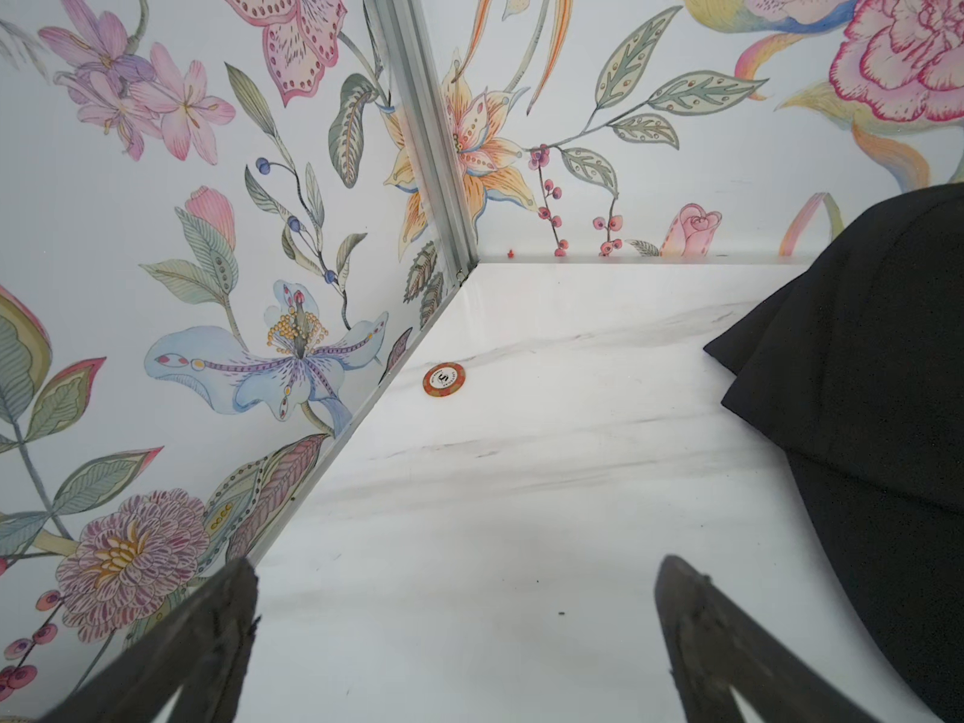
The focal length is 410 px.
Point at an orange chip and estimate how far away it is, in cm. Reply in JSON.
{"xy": [444, 380], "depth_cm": 36.4}
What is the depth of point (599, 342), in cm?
35.4
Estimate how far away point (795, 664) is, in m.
0.06
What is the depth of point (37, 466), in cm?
23.1
